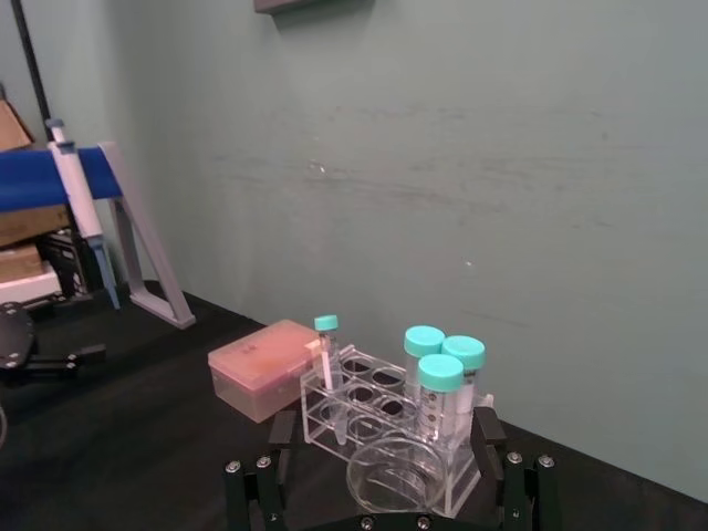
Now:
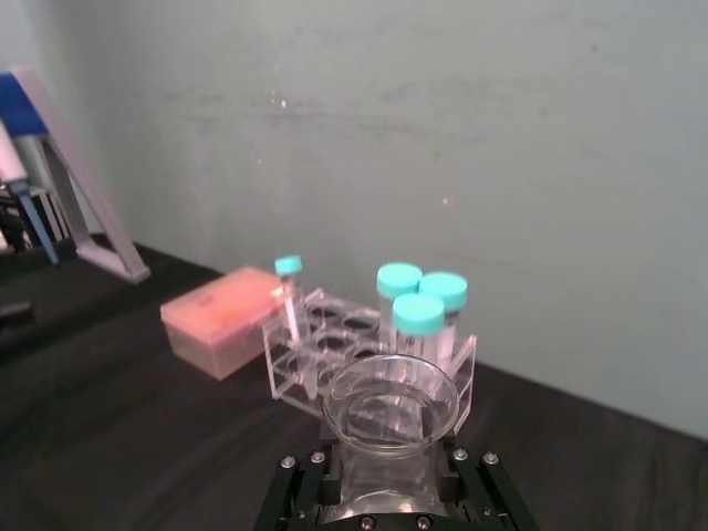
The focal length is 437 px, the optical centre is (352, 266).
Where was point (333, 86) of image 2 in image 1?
[368, 157]
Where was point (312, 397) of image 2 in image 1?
[341, 444]
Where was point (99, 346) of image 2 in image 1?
[150, 386]
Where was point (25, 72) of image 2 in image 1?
[110, 146]
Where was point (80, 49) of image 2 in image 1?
[144, 115]
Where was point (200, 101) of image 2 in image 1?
[247, 164]
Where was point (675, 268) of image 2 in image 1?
[692, 337]
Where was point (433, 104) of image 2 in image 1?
[459, 176]
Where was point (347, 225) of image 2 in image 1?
[377, 281]
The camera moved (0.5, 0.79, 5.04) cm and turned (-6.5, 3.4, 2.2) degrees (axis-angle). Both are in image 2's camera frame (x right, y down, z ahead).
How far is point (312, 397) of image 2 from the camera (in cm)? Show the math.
Match in image 1: (341, 444)
Lens distortion: small
Without the rotation = (341, 444) rotated by (6.5, -3.4, -2.2) degrees = (322, 390)
Disparity in x = 322 - 312 = 10 px
Pixels from centre = 322 - 352 = -30 px
Depth = (focal length × move right - pixels from centre × move ahead) / disparity = (437 × 0.5 - (-30) × 5.04) / 10 = (218.5 - (-151.2)) / 10 = 369.7 / 10 = 37.0 cm
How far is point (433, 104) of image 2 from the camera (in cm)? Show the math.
Match in image 1: (459, 176)
Lens distortion: small
Without the rotation = (459, 176) rotated by (6.5, -3.4, -2.2) degrees = (430, 121)
Disparity in y = 121 - 104 = 17 px
Pixels from centre = 121 - 266 = -145 px
Depth = (focal length × move down - pixels from centre × move ahead) / disparity = (437 × 0.79 - (-145) × 5.04) / 17 = (345.23 - (-730.8)) / 17 = 1076.03 / 17 = 63.3 cm
